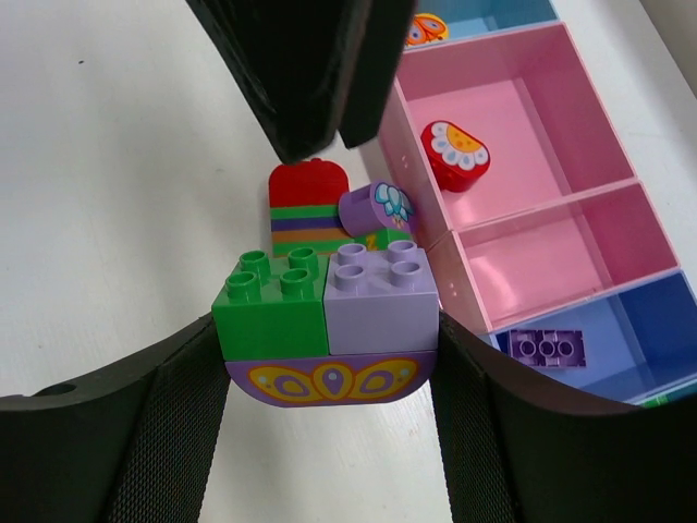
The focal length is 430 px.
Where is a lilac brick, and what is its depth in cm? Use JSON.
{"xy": [381, 293], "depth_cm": 11.7}
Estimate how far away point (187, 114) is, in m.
0.37
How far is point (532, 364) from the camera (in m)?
0.35
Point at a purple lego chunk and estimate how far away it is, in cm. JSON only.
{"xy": [550, 349], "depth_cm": 34.3}
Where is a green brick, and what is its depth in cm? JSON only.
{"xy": [267, 307], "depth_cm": 11.8}
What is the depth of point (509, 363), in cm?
9.4
